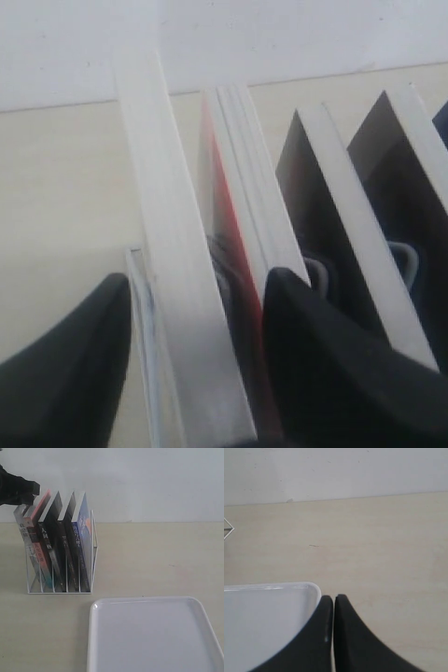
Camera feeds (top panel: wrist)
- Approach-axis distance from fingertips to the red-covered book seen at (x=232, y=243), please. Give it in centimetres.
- approx. 3.5 centimetres
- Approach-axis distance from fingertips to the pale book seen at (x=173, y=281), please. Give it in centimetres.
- approx. 1.5 centimetres
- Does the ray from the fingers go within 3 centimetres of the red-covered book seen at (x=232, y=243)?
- yes
